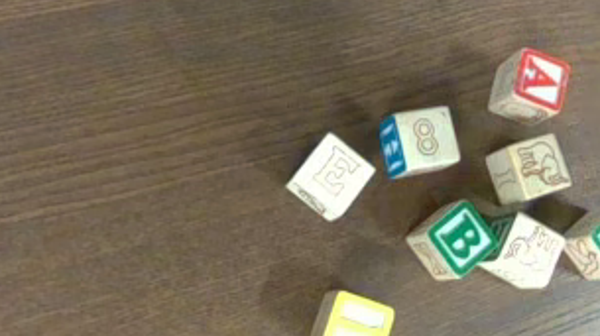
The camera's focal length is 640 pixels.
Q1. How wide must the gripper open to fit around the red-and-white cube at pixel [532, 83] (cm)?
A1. around 4.1 centimetres

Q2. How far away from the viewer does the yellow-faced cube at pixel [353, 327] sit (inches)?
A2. around 12.1 inches

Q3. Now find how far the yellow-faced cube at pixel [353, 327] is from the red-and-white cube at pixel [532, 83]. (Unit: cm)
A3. around 16.5 centimetres

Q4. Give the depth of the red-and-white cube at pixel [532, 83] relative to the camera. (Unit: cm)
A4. around 35.0 centimetres

